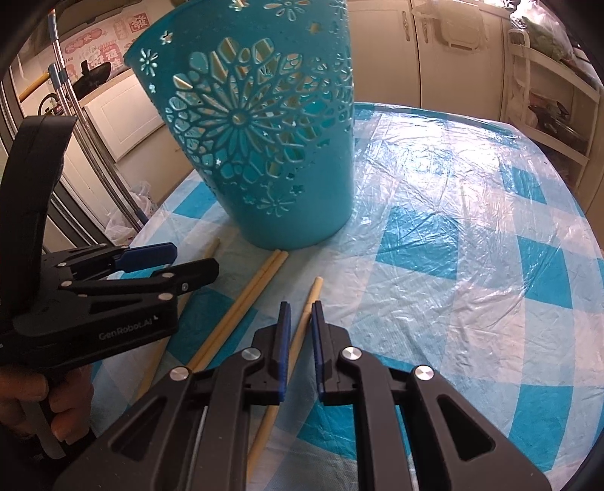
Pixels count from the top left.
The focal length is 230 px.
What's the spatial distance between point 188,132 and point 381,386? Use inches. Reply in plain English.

The vector from point 188,132 to point 381,386 has a length of 5.2 in.

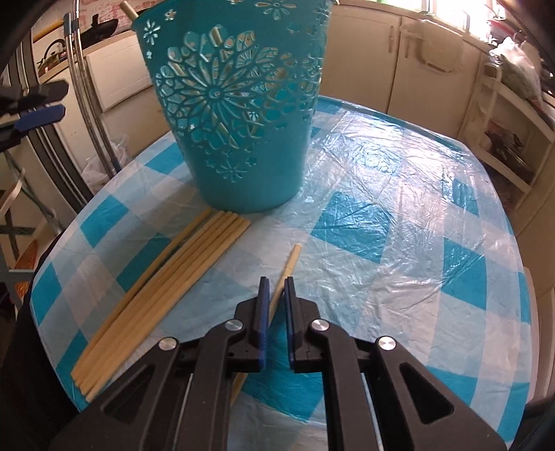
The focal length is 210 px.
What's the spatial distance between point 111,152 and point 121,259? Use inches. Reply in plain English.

The vector from point 111,152 to point 121,259 has a length of 20.9 in.

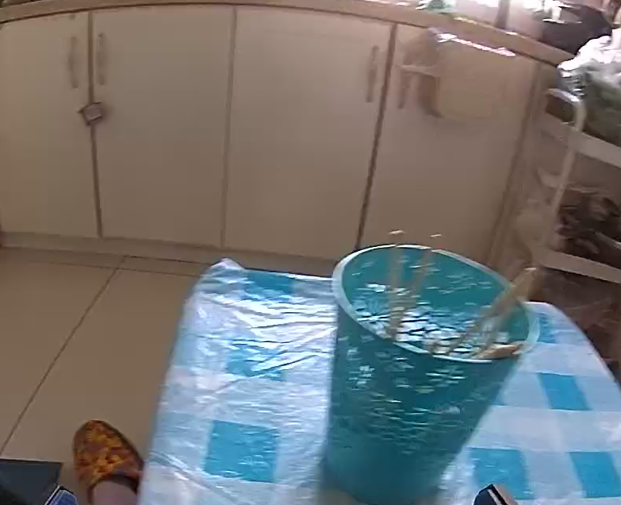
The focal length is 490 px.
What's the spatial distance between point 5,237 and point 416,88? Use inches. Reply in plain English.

The vector from point 5,237 to point 416,88 has a length of 51.1 in.

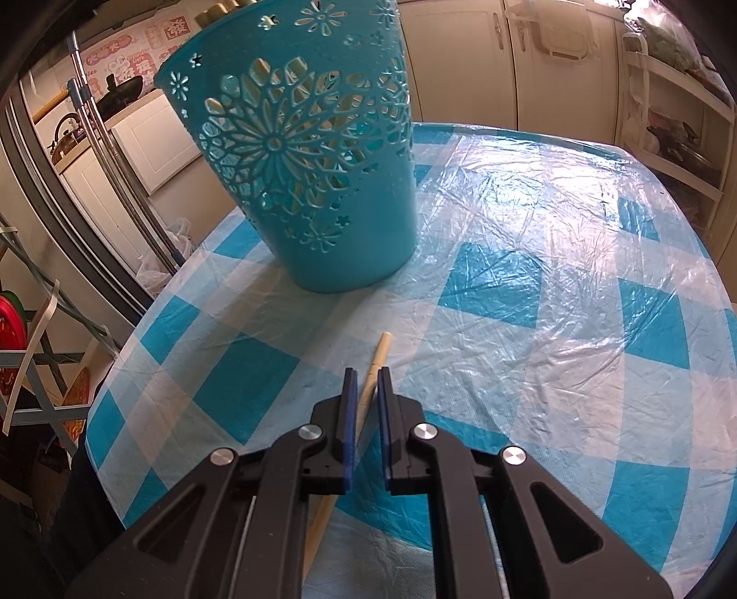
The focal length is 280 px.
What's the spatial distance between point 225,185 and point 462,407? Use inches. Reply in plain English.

The vector from point 225,185 to point 462,407 has a length of 6.2 in.

